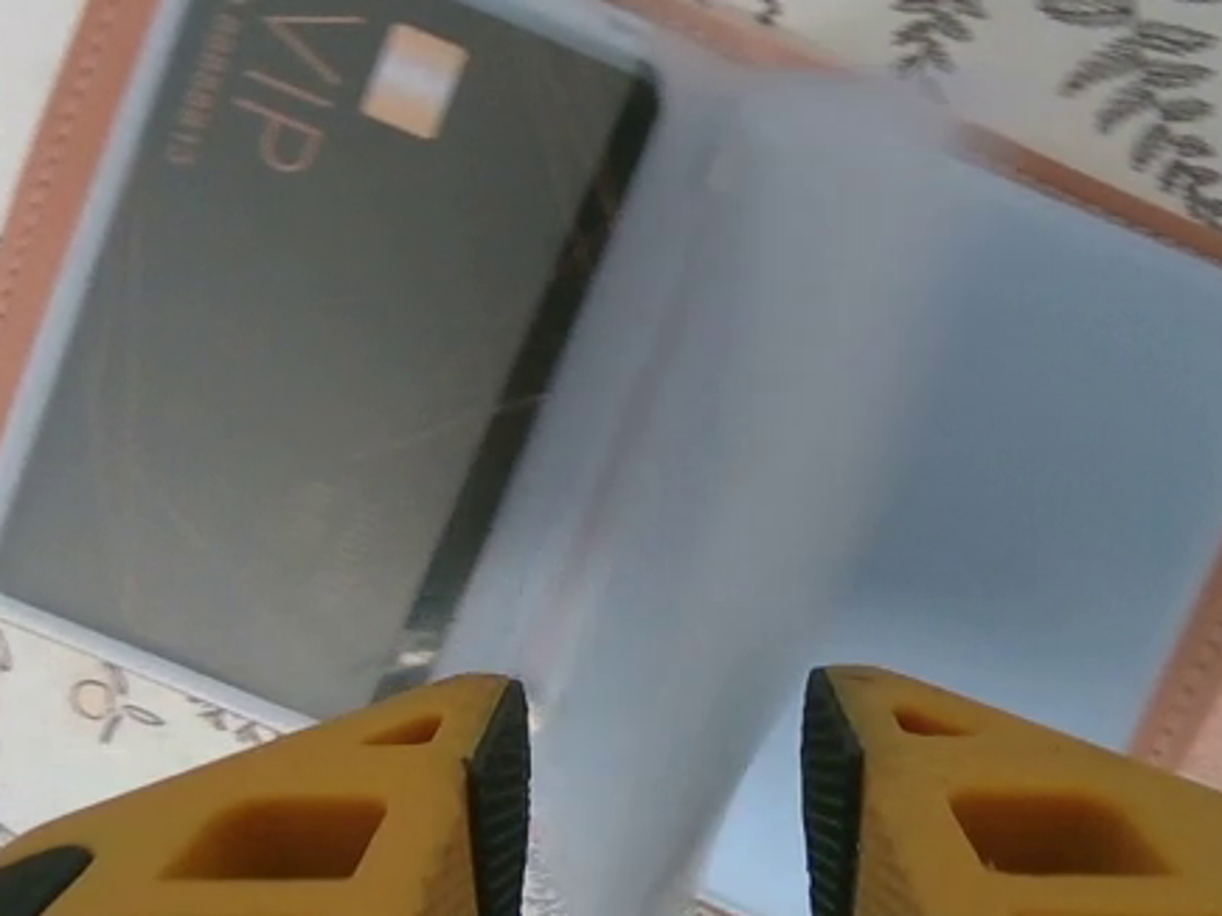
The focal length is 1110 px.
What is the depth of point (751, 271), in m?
0.134
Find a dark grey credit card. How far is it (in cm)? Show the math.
Position in the image: (360, 229)
Opposite edges: (103, 244), (533, 418)
Span in pixels = √((533 − 103)² + (418 − 244)²) = 464 px
Actual span ≈ 5.5 cm
Distance from the camera = focal length × actual span ÷ span in pixels = 1110 × 5.5 ÷ 464 = 13.2 cm
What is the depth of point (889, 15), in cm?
13.4
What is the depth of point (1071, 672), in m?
0.138
